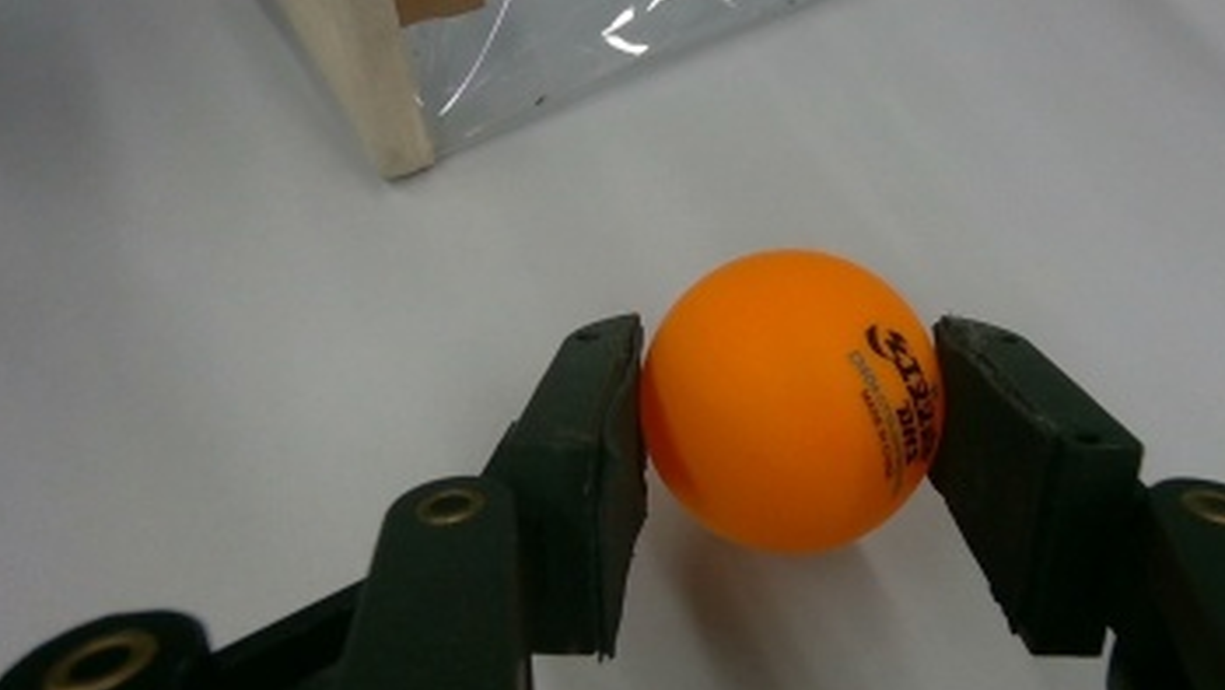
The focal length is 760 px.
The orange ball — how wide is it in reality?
That'd be about 1.2in.
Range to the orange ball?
Depth: 2.8in.
